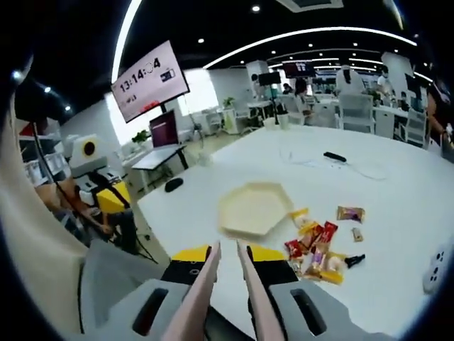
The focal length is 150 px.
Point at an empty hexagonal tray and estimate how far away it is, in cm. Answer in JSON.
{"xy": [253, 208], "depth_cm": 42.8}
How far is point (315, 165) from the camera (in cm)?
53.4
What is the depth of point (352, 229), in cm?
25.7
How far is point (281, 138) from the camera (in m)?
0.88
